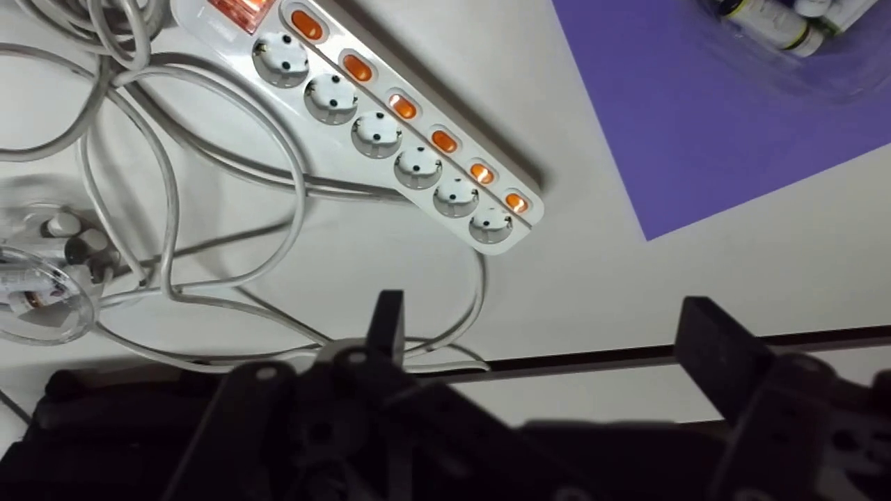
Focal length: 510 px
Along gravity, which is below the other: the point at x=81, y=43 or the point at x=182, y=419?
the point at x=81, y=43
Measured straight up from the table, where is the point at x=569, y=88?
about 0.000 m
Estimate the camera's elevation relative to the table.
about 0.403 m
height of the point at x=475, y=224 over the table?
about 0.023 m
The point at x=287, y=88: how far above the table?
about 0.038 m
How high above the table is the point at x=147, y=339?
about 0.000 m
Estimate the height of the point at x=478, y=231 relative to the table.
about 0.026 m
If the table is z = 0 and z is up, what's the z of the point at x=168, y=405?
about 0.048 m
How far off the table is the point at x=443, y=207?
about 0.030 m
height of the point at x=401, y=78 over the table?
about 0.033 m
